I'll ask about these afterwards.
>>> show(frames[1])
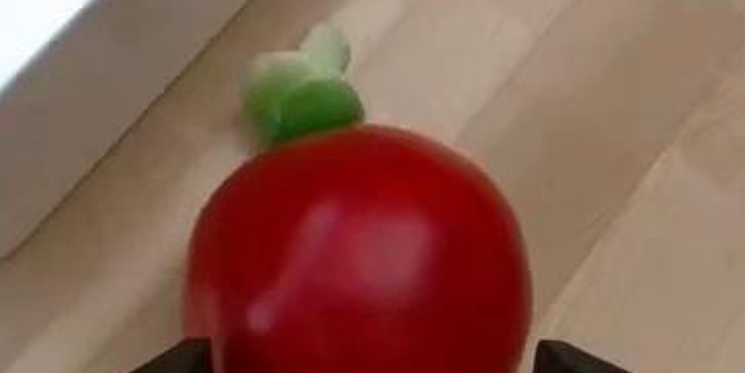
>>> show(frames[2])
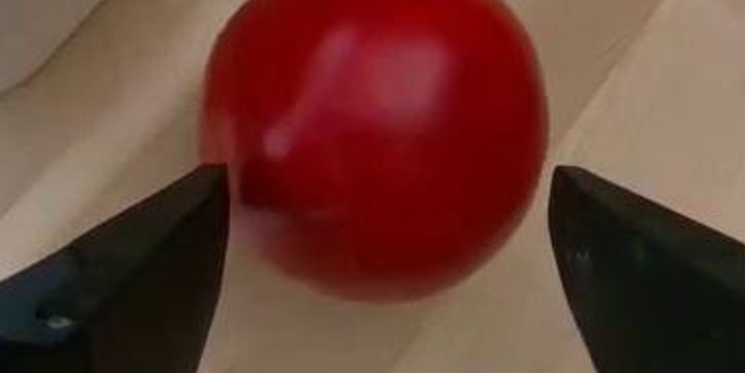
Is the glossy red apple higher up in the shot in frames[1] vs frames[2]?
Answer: no
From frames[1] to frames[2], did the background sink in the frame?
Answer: no
